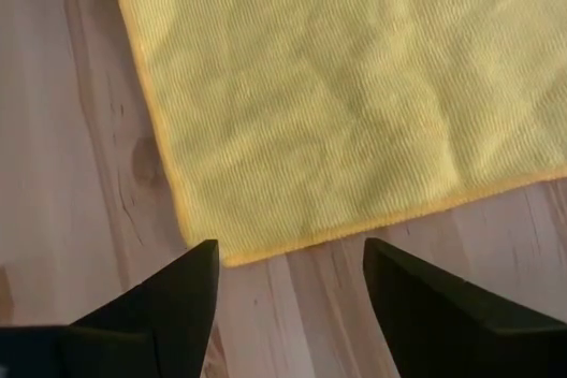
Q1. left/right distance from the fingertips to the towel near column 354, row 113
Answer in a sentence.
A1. That's 40 mm to the right.

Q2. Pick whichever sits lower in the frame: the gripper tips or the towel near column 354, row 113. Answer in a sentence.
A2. The gripper tips are lower in the frame.

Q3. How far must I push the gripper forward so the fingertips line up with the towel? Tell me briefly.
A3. Around 97 mm forward.

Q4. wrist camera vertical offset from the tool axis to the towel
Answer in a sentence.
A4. I'd say 31 mm up.

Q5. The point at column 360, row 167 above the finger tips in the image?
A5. Yes.

